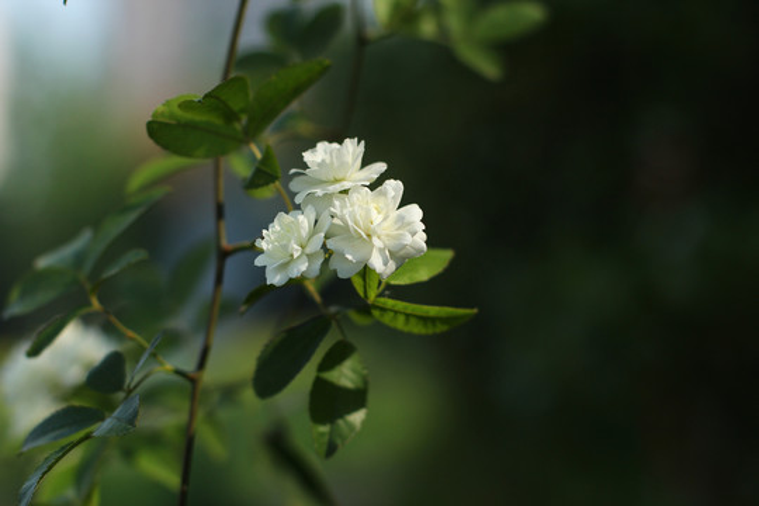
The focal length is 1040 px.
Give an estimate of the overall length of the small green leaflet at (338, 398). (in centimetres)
about 3.3 centimetres
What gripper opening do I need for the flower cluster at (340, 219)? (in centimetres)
about 4.3 centimetres
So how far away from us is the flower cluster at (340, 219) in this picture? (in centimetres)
about 26.7 centimetres
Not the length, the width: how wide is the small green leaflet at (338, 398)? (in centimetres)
about 1.6 centimetres
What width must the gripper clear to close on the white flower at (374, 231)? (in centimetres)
about 2.7 centimetres
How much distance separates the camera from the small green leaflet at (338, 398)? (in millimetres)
about 296 millimetres
